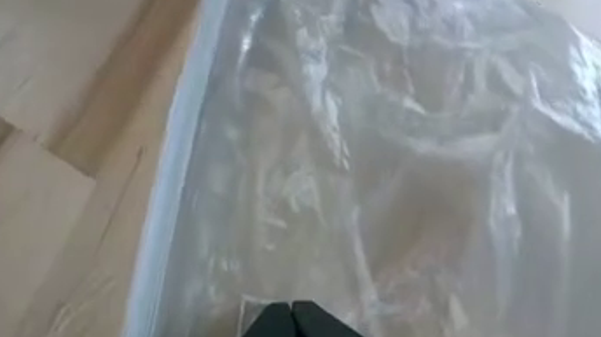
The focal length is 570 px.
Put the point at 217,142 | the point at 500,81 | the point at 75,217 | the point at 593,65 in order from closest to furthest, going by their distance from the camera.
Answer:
1. the point at 75,217
2. the point at 217,142
3. the point at 500,81
4. the point at 593,65

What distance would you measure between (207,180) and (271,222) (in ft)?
0.054

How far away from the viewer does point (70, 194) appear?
0.282 feet

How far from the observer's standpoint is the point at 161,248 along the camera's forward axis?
97 millimetres

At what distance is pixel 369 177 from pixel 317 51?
1.19 inches

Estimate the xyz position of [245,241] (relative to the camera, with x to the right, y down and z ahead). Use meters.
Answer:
(-0.011, 0.014, 0.108)

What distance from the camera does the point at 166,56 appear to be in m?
0.102

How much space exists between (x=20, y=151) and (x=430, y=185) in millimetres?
96

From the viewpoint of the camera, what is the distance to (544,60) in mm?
185

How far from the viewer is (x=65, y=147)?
0.285 feet

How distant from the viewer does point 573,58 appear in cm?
19.7

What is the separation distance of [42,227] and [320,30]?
0.250 feet

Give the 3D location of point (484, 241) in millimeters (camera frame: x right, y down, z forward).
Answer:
(47, 20, 153)

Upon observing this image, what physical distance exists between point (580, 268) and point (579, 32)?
0.259 ft

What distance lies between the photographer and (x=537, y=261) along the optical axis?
16.6 centimetres

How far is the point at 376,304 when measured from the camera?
0.413 feet

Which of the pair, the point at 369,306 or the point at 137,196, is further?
the point at 369,306

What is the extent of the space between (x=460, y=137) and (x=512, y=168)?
0.90 inches

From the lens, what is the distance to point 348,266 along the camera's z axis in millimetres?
123

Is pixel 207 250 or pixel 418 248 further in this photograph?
pixel 418 248

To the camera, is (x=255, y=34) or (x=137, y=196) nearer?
(x=137, y=196)

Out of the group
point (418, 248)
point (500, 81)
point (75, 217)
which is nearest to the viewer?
point (75, 217)

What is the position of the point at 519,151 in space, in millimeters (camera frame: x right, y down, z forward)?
(61, -4, 170)
